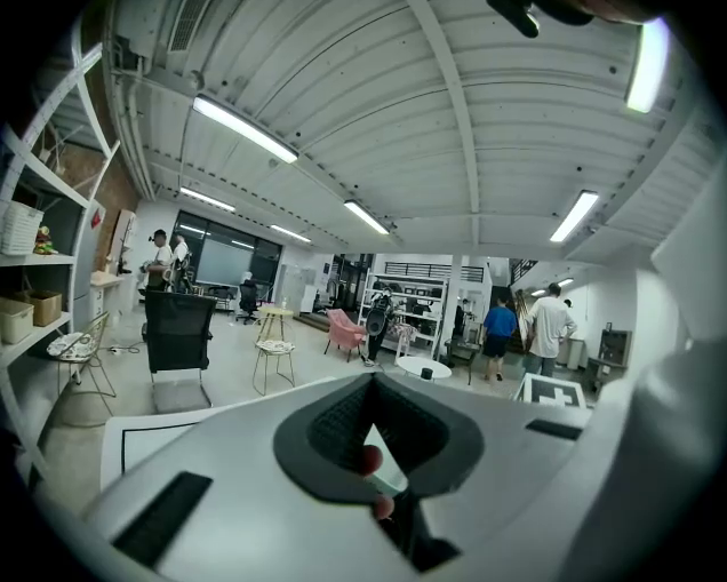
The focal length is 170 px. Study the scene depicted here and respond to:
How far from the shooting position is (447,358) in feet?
10.255

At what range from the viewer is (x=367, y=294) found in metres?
4.238

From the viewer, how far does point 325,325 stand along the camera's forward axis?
16.254ft

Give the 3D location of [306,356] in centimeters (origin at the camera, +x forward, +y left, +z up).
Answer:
(286.6, 99.8, -115.0)

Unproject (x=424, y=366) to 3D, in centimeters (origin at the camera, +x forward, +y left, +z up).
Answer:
(141.5, -54.1, -67.4)

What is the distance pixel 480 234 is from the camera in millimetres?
2991

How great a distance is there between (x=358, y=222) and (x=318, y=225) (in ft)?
4.051

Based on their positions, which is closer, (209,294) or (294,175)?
(294,175)

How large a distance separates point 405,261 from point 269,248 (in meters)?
4.337

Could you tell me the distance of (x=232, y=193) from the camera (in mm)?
2743

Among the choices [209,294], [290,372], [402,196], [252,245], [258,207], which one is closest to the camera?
[290,372]

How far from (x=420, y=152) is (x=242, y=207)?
4.164 m

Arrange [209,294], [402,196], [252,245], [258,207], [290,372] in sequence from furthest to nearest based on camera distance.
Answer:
1. [252,245]
2. [209,294]
3. [258,207]
4. [402,196]
5. [290,372]

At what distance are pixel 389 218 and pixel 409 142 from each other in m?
1.828

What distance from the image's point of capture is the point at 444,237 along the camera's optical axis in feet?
11.596

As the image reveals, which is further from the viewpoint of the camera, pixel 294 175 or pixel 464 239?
pixel 464 239

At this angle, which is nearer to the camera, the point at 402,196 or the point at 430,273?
the point at 402,196

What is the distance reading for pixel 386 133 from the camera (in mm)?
1436

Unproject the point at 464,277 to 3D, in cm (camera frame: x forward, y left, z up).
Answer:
(482.0, -309.4, 41.9)

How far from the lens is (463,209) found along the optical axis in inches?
95.41

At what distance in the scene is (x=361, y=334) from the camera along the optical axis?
119.65 inches

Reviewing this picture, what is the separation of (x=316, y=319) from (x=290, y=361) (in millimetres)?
2931

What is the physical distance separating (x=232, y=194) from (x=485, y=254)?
547.3cm
